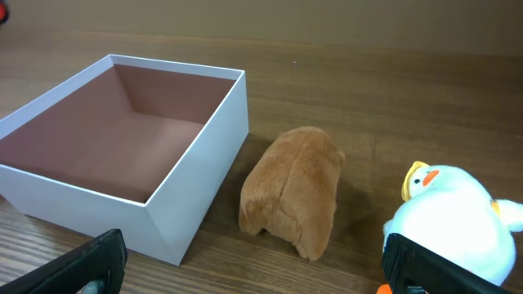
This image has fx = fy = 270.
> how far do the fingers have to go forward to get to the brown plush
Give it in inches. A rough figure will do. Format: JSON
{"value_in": 4}
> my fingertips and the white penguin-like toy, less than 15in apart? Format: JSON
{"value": true}
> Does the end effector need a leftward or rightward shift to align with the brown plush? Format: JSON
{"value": "right"}
